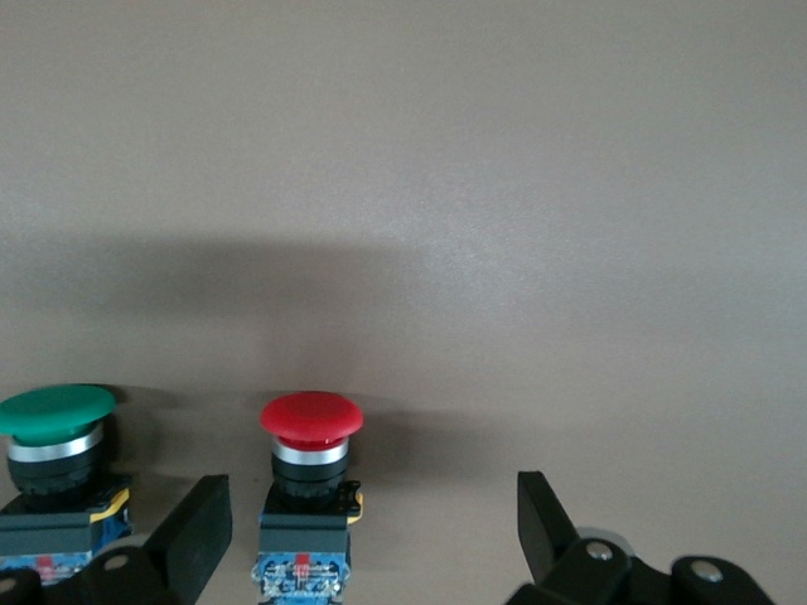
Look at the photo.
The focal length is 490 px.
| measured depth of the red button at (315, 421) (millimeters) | 182 |
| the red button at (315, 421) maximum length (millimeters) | 38 |
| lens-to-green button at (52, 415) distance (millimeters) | 172 |
